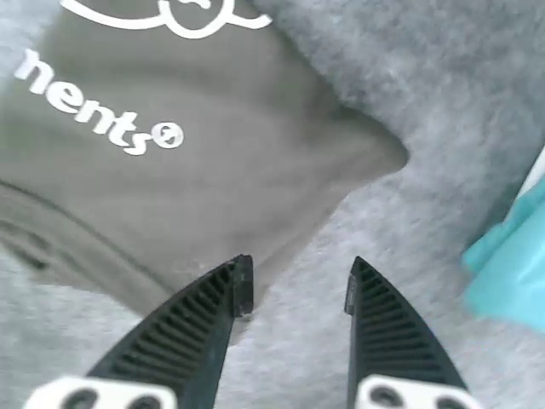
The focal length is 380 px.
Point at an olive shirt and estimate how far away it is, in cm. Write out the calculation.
Position in the image: (171, 170)
Edge pixels: (40, 39), (281, 270)
Size in the image = √((281 - 40)² + (270 - 39)²) = 334 px
Actual size ≈ 16.9 cm
Depth = focal length × actual size / size in the image = 380 × 16.9 / 334 = 19.2 cm
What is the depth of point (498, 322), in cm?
23.9
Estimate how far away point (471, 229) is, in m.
0.214
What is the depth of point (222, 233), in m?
0.219
